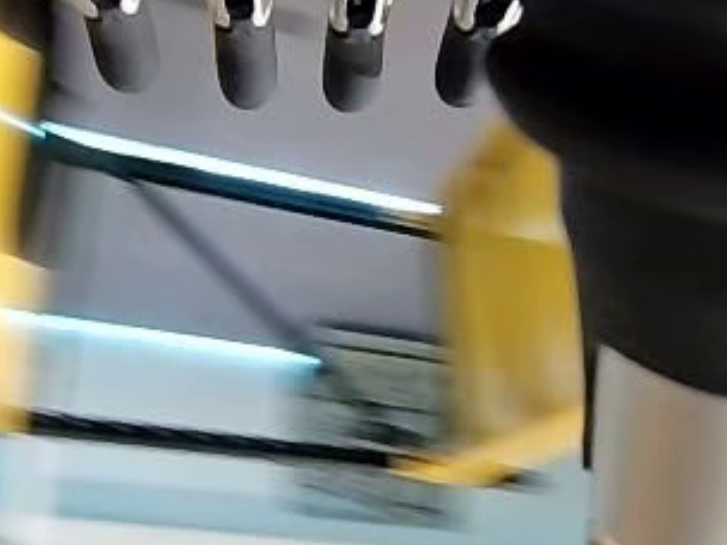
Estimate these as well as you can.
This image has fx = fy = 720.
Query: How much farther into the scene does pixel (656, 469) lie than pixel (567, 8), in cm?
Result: 2.5
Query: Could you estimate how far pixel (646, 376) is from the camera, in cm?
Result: 8.0
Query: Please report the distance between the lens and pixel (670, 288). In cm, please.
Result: 7.1
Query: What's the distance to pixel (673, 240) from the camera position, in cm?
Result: 6.7
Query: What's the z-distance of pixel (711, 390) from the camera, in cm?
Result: 7.6
